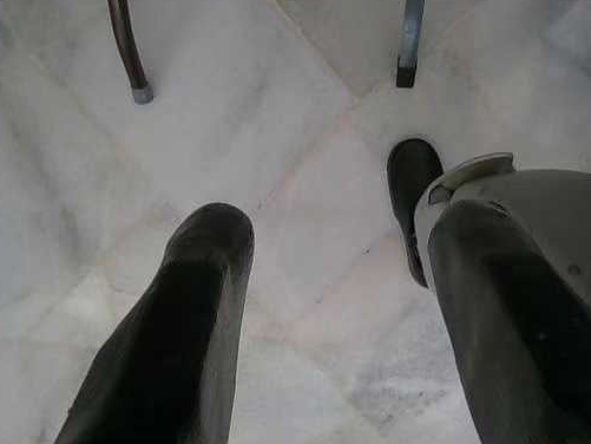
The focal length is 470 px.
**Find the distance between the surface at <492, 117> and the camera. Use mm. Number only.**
583

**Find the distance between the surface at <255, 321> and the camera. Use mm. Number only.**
670

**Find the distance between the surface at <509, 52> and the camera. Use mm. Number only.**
568

